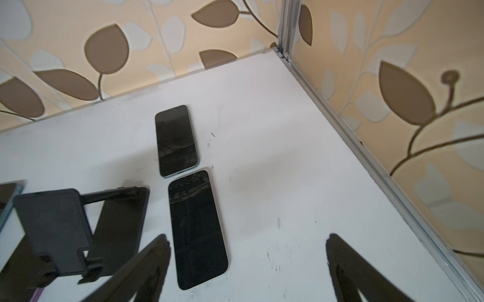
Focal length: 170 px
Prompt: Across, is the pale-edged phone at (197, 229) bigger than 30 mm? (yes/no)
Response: yes

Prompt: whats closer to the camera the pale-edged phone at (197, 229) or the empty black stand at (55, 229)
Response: the empty black stand

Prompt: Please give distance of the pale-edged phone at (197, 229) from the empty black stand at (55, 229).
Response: about 154 mm

